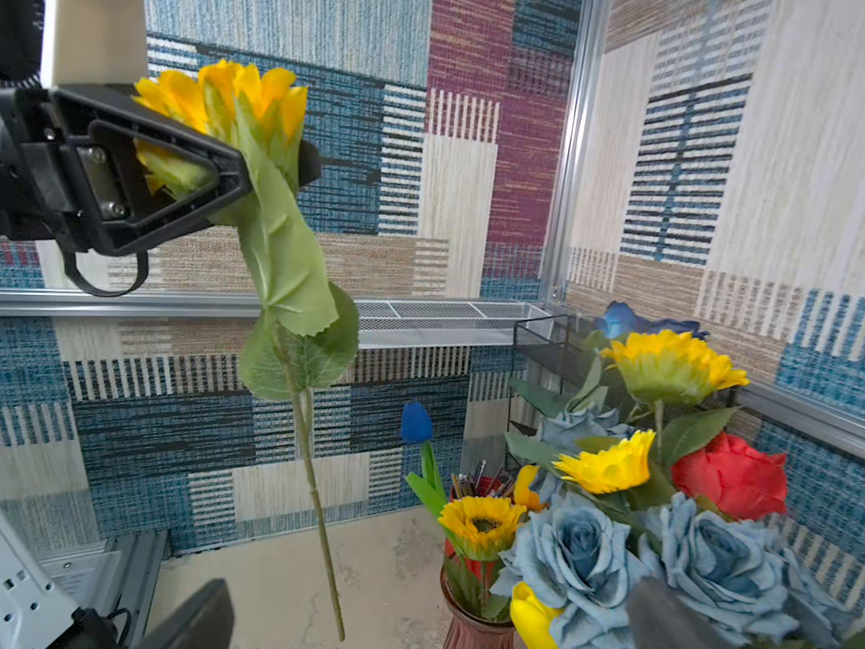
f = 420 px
Q1. To slide the bright blue rose at [568, 555] toward the centre of the photo, which side of it should you push on, right or left?
A1. right

Q2. Pushing it away from the image centre, which direction does the bright blue rose at [568, 555] go: left or right?
A2. right

